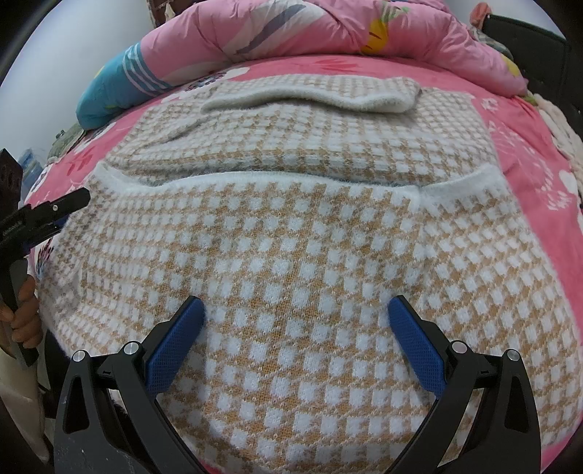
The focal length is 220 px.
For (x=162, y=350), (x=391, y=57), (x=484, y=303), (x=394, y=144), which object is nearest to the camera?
(x=162, y=350)

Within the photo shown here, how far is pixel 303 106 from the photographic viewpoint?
0.155m

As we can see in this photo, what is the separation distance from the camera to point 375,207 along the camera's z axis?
106 millimetres

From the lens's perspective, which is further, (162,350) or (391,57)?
(391,57)

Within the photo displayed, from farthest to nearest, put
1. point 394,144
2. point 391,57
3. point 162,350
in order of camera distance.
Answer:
point 391,57 > point 394,144 > point 162,350

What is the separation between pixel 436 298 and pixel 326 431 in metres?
0.078

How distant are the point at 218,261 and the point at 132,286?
0.064 meters

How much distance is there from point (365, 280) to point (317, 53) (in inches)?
24.49

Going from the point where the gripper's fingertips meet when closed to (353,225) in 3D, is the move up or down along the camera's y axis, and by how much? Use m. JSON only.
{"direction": "up", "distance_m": 0.043}

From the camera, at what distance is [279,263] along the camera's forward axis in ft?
0.329

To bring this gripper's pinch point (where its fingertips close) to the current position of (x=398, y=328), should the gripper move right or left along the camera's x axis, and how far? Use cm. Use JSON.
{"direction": "right", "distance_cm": 4.0}

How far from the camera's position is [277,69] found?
383 millimetres

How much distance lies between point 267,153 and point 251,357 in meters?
0.107

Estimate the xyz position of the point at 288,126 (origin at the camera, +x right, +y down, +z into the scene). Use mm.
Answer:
(-7, -77, 140)

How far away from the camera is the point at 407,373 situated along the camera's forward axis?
0.248 feet

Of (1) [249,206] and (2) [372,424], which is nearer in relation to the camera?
(2) [372,424]

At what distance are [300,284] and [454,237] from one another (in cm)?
9.0

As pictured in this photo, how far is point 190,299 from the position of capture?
9.3cm

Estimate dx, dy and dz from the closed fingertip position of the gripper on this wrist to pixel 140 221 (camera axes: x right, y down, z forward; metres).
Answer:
(-0.110, -0.049, 0.000)

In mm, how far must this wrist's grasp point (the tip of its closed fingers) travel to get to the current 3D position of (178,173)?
123

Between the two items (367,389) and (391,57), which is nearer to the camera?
(367,389)

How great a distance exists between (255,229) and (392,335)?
0.081 m

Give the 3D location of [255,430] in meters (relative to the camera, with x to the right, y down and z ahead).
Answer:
(-0.017, 0.074, 0.064)

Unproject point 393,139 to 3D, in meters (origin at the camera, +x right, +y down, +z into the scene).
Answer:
(0.061, -0.064, 0.127)

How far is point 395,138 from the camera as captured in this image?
129mm

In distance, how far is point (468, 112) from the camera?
15.3 cm

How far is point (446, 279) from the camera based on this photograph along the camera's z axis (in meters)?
0.096
